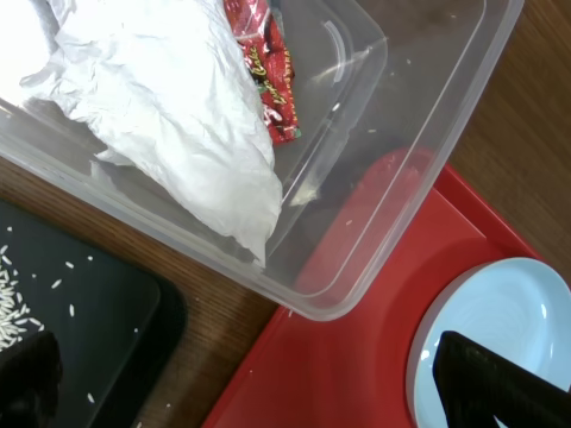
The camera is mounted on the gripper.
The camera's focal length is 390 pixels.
### i need the depth for point x=488, y=183
Options: 70 mm | 337 mm | 153 mm | 32 mm
337 mm

### Kindly provide the distance between point x=503, y=382 and point x=539, y=340.
Options: 371 mm | 183 mm
371 mm

### What distance is point x=466, y=31 from the camera at?
Options: 115 mm | 188 mm
188 mm

